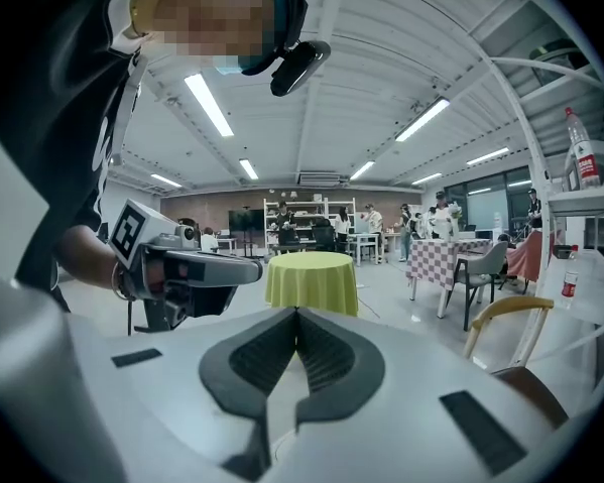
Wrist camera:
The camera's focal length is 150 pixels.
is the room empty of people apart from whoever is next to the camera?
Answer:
No, there are several people further back in the room.
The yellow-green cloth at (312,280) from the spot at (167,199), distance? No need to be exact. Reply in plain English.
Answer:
The distance is about 675 centimetres.
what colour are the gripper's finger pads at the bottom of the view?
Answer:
They're black.
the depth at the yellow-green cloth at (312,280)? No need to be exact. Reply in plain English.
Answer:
Depth: 82 centimetres.
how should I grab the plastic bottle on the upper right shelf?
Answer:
Gently around the body, keep it upright.
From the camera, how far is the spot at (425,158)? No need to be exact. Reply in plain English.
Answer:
Maybe 320 centimetres.
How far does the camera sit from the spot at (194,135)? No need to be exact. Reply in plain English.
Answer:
About 200 centimetres from the camera.
